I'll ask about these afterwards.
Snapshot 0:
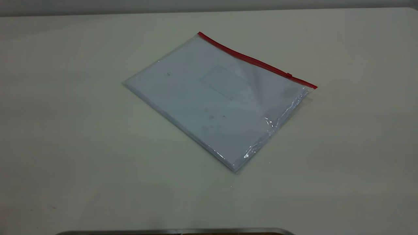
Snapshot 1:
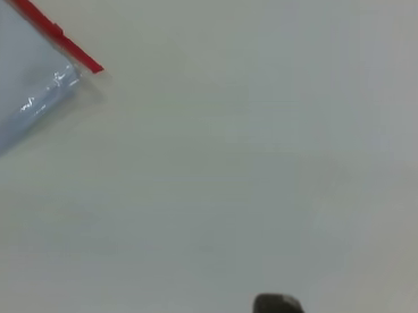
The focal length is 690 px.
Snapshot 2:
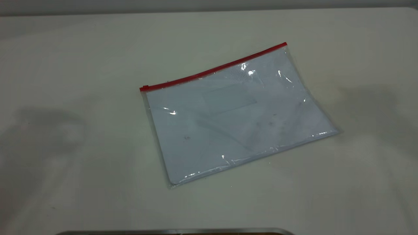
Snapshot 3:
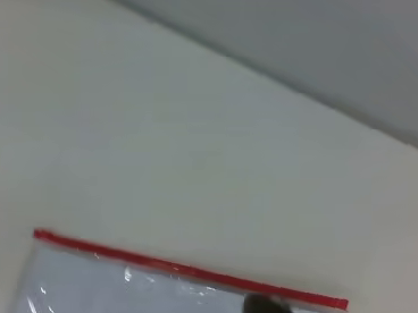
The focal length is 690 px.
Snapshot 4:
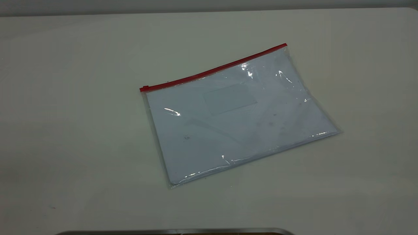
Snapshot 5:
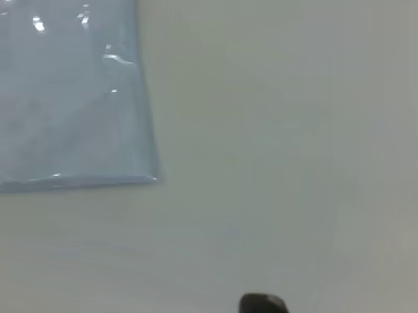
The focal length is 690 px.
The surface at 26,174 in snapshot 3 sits 29.4 inches from the camera.
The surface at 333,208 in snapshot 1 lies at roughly 20.8 inches from the camera.
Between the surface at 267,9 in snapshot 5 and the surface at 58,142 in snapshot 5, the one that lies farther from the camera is the surface at 267,9 in snapshot 5.
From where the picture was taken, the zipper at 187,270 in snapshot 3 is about 27.0 inches away.
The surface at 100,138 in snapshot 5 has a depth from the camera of 20.9 inches.
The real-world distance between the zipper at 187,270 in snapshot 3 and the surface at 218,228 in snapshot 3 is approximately 2.1 inches.
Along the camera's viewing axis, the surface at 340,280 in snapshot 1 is 19.6 inches out.
